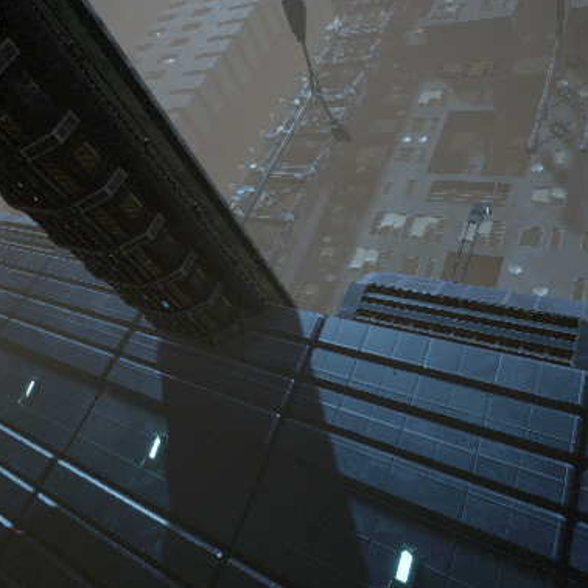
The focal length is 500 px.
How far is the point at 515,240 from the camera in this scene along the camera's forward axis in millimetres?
28578

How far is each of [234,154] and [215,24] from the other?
1539 centimetres

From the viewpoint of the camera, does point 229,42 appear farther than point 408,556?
Yes

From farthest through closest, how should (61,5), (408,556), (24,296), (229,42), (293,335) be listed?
(229,42) → (24,296) → (293,335) → (408,556) → (61,5)

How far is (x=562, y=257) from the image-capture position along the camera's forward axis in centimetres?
2710

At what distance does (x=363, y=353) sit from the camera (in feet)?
40.1

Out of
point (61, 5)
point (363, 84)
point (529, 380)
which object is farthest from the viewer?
point (363, 84)

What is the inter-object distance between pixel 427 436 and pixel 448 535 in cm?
183

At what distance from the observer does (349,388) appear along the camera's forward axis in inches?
467

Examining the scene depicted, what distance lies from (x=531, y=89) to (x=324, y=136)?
14834 millimetres

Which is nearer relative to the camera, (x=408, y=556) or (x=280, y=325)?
(x=408, y=556)

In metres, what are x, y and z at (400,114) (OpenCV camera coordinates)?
(7.96, -13.62, 37.34)

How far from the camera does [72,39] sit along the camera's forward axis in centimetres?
780

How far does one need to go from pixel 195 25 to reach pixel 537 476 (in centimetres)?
6438

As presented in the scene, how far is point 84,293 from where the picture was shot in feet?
56.1

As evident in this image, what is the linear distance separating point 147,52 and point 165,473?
60680 mm

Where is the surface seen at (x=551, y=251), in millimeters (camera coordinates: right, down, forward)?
(13802, -2376, 27497)

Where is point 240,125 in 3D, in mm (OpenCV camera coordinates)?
(-6572, -20462, 58849)

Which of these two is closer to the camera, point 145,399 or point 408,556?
point 408,556

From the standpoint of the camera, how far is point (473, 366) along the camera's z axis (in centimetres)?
1112

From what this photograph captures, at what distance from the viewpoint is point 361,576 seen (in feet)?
32.8

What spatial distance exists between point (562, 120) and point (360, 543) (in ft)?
102

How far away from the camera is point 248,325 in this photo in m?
13.8
